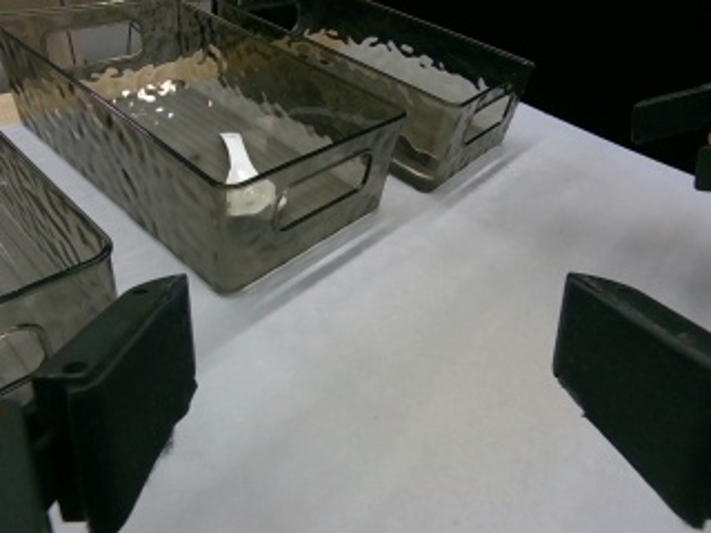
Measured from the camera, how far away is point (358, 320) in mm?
280

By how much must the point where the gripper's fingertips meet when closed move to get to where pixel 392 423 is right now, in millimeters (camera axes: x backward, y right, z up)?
(-121, 12, -69)

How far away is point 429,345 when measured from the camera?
0.275 m

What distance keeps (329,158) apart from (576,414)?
19.2 cm

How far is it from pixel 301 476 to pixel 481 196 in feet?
0.906

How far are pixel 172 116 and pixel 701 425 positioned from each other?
0.427m

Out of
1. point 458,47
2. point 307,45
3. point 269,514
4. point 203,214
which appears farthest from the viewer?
point 458,47

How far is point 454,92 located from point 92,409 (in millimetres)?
492

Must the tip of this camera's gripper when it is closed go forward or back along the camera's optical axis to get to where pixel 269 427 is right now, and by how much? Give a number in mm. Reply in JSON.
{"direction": "forward", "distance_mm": 108}

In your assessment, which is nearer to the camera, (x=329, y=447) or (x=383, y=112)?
(x=329, y=447)

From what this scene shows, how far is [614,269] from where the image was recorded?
14.22 inches

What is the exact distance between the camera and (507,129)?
0.469m

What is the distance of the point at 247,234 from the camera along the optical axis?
253 millimetres

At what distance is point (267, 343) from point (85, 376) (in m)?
0.197

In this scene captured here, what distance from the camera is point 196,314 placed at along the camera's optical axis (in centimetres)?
26.2

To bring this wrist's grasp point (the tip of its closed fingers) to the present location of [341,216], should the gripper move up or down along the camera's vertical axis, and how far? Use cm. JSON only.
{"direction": "up", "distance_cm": 4.1}

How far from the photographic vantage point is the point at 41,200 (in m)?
0.220

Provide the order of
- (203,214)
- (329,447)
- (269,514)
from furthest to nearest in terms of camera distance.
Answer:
(203,214) → (329,447) → (269,514)

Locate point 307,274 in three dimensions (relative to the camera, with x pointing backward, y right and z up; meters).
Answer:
(-0.299, -0.030, -0.005)

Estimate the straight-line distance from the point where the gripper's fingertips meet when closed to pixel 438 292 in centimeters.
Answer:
20.2

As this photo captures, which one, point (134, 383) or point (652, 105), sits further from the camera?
point (652, 105)

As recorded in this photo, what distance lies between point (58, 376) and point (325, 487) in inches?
6.63

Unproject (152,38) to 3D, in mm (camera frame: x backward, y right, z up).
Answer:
(-419, -181, 202)

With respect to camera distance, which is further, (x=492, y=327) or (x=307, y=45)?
(x=307, y=45)

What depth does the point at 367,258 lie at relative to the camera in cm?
32.1

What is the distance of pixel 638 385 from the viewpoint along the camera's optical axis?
0.243ft

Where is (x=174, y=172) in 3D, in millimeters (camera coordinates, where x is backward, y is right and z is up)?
(-242, -92, 48)
